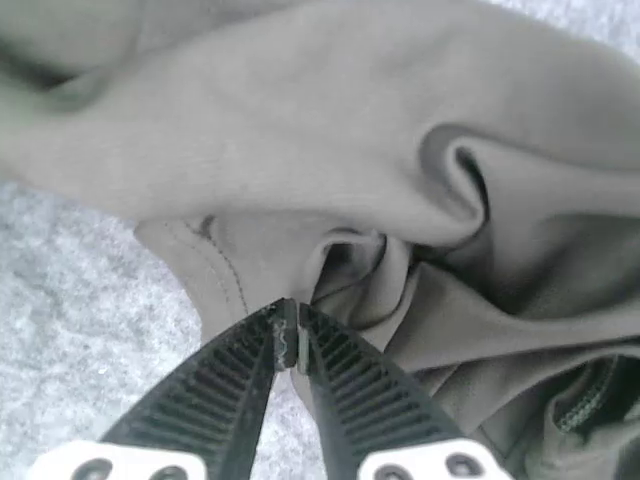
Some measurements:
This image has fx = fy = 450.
distance from camera to pixel (43,279)? Answer: About 15.5 centimeters
Say the depth of pixel (355,302). Answer: About 16.3 centimeters
Where along the depth axis is pixel (185,420), counting from the camera? Answer: About 9.6 centimeters
ok so pixel (287,314) and pixel (216,280), which one is further away from the camera in this shot Answer: Pixel (216,280)
How far away from the viewer does pixel (20,259) sit? Answer: About 15.2 centimeters
How far from the camera would you say pixel (103,420) is? Answer: About 17.4 centimeters
Measure how far pixel (103,420) and pixel (355,302) are from each other. Answer: About 10.8 centimeters
